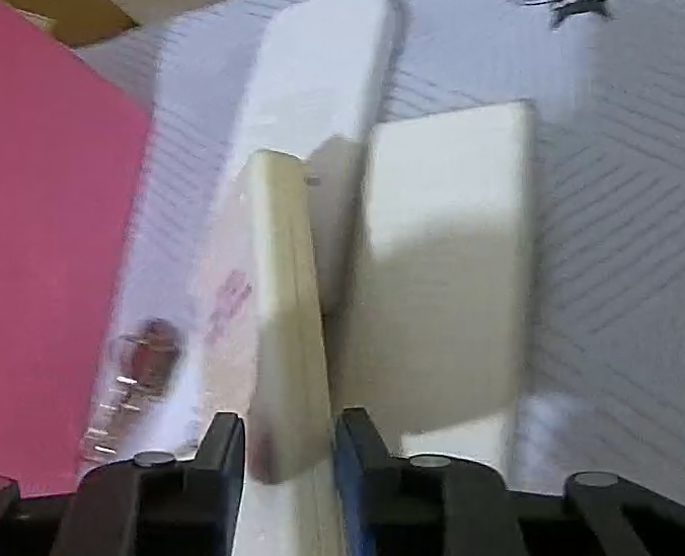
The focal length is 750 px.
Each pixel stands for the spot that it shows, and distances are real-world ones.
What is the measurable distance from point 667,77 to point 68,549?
197 mm

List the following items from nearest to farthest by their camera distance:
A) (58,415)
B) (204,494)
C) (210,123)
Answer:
1. (204,494)
2. (58,415)
3. (210,123)

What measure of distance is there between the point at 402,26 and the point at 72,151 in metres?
0.137

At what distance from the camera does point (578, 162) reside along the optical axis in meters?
0.206

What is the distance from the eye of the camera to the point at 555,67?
221 millimetres

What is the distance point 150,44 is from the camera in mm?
345

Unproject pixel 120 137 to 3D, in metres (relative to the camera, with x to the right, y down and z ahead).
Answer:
(-0.094, -0.060, 0.307)

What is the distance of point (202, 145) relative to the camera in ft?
0.964

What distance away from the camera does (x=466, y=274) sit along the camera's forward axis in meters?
0.208

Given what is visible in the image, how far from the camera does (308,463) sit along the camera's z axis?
0.131 metres

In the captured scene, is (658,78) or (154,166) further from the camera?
(154,166)

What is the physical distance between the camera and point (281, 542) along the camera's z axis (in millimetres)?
125

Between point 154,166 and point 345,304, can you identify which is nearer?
point 345,304

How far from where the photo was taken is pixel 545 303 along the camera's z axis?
196 millimetres

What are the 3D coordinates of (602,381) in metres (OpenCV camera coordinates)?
(0.065, 0.026, 0.180)

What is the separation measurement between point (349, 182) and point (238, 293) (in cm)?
8.6

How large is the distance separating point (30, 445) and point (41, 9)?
0.888 meters

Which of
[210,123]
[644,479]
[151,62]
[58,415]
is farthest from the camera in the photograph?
[151,62]

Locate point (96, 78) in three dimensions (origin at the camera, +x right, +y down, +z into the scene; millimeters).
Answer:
(-102, -84, 297)

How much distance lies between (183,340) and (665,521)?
19.8cm

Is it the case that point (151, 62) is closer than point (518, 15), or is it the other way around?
point (518, 15)

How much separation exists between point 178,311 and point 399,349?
0.092 m

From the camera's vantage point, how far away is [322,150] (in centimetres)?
23.8
